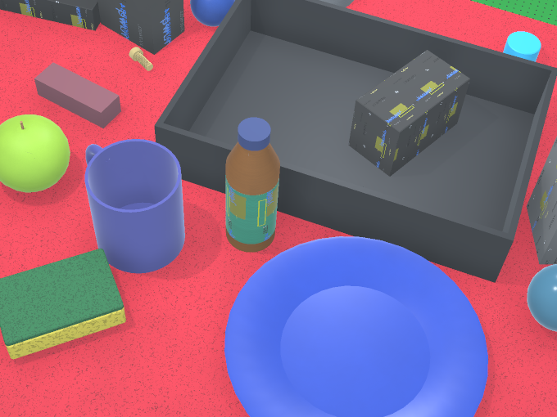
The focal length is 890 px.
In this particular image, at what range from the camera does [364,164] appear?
100.0 cm

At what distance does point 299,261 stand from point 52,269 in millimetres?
242

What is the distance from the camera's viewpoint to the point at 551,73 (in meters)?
1.001

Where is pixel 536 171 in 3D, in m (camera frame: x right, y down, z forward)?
(0.293, -0.042, 1.009)

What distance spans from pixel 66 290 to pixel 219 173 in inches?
8.01

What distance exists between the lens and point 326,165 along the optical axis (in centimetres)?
99.6

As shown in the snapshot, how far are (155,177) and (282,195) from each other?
0.133 meters

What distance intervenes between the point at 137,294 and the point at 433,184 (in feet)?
1.137

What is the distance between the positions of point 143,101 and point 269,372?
0.382m

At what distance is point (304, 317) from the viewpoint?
87.5cm

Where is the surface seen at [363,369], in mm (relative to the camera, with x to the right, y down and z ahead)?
(80, 152, 844)

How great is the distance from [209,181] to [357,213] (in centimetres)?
16.7

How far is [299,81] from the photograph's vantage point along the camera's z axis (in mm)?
1075

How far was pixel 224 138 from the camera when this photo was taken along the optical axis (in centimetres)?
101.4

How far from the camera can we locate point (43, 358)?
0.840 meters

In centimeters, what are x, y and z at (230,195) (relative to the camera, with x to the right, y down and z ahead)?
(-4.6, -1.3, 86.4)

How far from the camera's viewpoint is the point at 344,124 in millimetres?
1035

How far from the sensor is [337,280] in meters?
0.901
